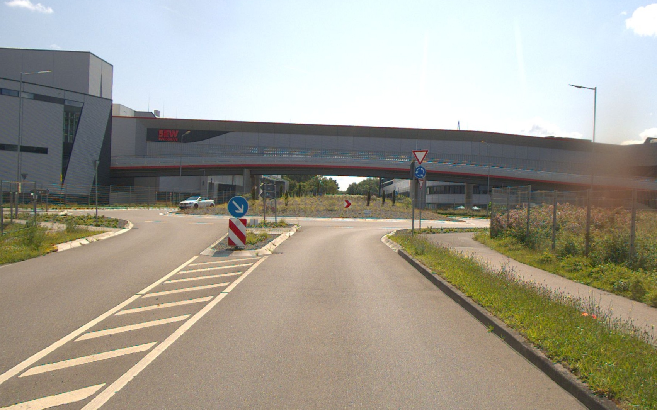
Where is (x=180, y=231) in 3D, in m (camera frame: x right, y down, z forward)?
(-6.72, 1.15, 28.55)

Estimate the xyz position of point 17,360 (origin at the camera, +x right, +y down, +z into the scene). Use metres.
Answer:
(-2.94, 1.40, 5.99)

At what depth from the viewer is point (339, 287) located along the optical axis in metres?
11.1

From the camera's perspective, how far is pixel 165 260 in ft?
51.5

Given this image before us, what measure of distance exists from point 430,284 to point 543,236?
1126 centimetres

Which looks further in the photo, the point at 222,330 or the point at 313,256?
the point at 313,256

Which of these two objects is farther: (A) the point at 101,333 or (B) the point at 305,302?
(B) the point at 305,302

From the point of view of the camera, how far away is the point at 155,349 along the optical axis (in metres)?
6.34

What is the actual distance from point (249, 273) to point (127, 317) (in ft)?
16.2

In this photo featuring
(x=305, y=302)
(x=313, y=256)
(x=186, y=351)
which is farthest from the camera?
(x=313, y=256)

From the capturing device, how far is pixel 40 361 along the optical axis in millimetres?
5974

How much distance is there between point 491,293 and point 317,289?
10.6 ft

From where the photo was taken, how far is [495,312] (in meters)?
7.97

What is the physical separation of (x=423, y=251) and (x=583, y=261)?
396 centimetres

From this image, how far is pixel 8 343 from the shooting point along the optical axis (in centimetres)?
663

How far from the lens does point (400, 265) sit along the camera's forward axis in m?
15.1

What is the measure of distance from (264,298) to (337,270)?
442cm

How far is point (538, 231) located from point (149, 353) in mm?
17859

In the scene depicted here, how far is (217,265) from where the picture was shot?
1455cm

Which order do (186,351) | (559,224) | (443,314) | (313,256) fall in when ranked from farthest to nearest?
(559,224)
(313,256)
(443,314)
(186,351)

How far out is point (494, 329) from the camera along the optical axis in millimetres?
7552

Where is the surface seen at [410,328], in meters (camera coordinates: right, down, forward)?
(0.99, 1.43, 7.54)

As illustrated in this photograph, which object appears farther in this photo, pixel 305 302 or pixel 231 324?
pixel 305 302
